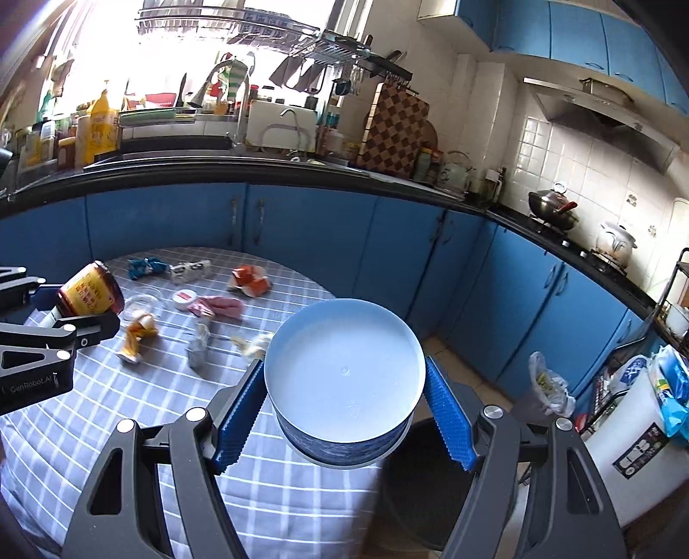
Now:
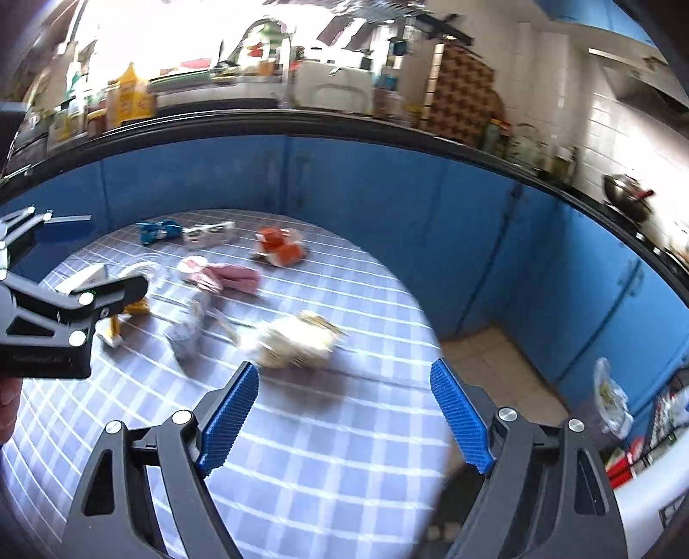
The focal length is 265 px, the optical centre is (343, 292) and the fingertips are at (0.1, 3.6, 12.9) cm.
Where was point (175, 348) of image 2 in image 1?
[192, 358]
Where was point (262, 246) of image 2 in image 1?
[235, 281]
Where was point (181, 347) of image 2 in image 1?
[197, 357]
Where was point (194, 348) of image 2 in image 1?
[204, 358]
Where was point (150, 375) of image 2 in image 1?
[172, 380]
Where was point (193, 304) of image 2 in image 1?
[201, 326]
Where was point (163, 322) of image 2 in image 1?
[172, 342]
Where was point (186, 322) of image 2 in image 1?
[199, 339]
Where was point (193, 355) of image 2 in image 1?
[203, 364]
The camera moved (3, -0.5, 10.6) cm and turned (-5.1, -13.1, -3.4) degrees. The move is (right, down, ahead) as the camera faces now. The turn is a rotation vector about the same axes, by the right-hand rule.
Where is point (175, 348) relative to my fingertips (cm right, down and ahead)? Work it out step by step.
Same point in image 1: (192, 358)
Lens distortion: large, but it has little effect on this depth
With the camera's turn undone = (192, 358) rotated by (5.1, 13.1, 3.4) degrees = (263, 322)
Parallax in x = 263 - 175 = 88 px
Pixels from centre = 263 - 343 = -80 px
Depth = (focal length * move right - pixels from centre * move ahead) / parallax = (265 * 3 - (-80) * 10.6) / 88 = (795 - (-848)) / 88 = 1643 / 88 = 18.7 cm
Right of the camera: about -14.1 cm
Down from the camera: about 4.7 cm
Offset = (right, down, depth) - fingertips = (-14.1, 4.7, 18.7) - (0.1, 3.6, 12.9) = (-14.2, 1.1, 5.8) cm
Would closing now pinch that exact spot? no
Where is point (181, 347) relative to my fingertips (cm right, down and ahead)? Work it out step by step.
Same point in image 1: (197, 357)
Lens distortion: large, but it has little effect on this depth
With the camera's turn undone = (197, 357) rotated by (5.1, 13.1, 3.4) degrees = (267, 322)
Parallax in x = 267 - 181 = 86 px
Pixels from centre = 267 - 343 = -76 px
Depth = (focal length * move right - pixels from centre * move ahead) / parallax = (265 * 3 - (-76) * 10.6) / 86 = (795 - (-805.6)) / 86 = 1600.6 / 86 = 18.6 cm
Right of the camera: about -13.5 cm
Down from the camera: about 4.6 cm
Offset = (right, down, depth) - fingertips = (-13.5, 4.6, 18.6) - (0.1, 3.6, 12.9) = (-13.6, 1.0, 5.7) cm
Would closing now pinch that exact spot? no
